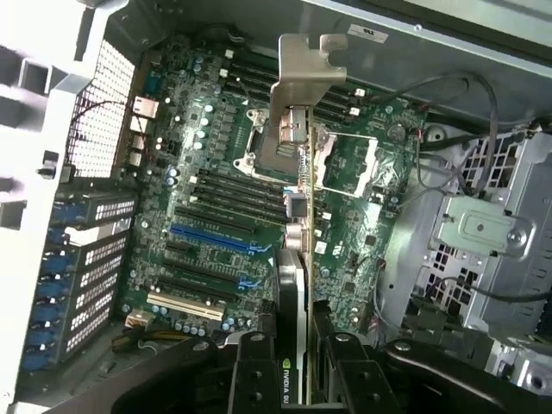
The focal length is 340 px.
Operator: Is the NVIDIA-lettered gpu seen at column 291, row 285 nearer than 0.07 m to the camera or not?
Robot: no
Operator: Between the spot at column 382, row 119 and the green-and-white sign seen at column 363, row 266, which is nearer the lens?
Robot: green-and-white sign not found
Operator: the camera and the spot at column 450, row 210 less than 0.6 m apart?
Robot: yes
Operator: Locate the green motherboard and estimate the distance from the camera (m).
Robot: column 206, row 130, 0.37 m
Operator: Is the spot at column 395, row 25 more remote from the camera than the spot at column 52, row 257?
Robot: no
